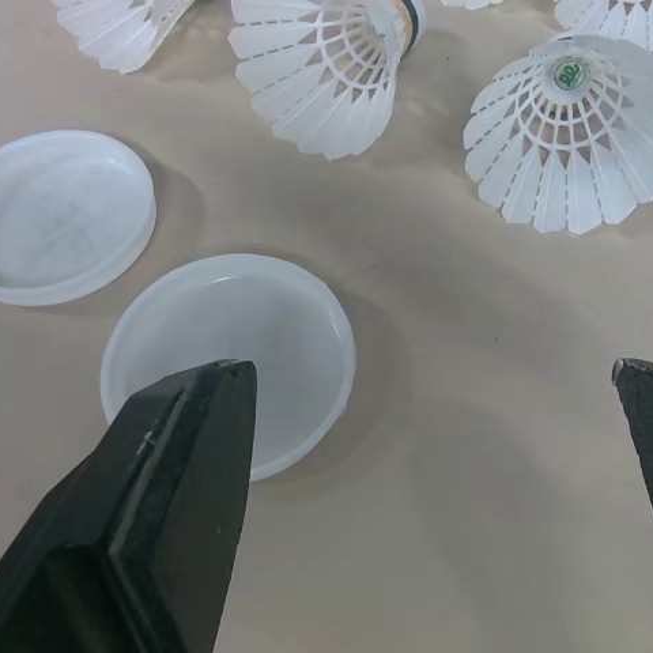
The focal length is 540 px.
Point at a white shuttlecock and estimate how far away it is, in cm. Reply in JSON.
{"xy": [576, 129], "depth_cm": 16.4}
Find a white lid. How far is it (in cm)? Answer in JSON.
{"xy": [52, 214], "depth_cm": 16.7}
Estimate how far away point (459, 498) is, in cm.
12.1
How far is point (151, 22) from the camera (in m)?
0.21
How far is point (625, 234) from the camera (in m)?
0.16
